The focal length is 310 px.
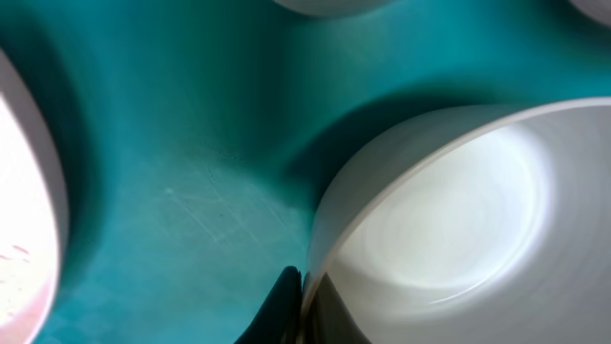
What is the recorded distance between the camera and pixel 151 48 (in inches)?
3.52

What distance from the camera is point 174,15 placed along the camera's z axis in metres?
0.087

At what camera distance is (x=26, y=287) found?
0.369ft

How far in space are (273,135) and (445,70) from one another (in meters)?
0.060

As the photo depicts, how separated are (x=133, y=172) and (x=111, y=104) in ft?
0.076

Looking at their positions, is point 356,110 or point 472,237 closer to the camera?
point 356,110

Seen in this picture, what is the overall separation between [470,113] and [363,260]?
0.070 metres

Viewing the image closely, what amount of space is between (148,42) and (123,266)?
84 millimetres

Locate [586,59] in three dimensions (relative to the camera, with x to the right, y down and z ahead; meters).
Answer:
(0.095, -0.037, 0.103)

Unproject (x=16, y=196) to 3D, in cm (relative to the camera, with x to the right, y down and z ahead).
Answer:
(-9.3, 0.8, 9.9)

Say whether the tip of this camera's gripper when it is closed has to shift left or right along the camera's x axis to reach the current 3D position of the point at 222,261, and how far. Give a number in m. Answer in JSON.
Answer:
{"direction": "left", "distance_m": 0.031}

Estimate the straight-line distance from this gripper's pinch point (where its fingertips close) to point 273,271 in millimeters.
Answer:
35

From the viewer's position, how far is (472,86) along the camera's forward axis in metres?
0.103

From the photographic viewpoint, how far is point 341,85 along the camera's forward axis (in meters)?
0.099

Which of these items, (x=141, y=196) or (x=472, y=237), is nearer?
(x=141, y=196)

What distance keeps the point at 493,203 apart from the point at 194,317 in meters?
0.134

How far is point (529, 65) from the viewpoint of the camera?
102 mm

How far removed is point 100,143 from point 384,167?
89 millimetres

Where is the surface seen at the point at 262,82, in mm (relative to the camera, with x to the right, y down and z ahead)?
(-13, -27, 97)

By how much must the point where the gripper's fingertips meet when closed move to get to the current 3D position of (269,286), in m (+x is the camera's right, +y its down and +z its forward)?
(-0.014, 0.014, 0.035)

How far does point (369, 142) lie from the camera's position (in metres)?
0.108

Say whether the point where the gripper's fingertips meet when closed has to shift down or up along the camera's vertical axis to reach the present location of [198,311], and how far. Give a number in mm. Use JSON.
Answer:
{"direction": "down", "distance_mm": 25}

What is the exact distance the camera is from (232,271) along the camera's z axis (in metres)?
0.125

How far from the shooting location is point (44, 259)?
109 millimetres
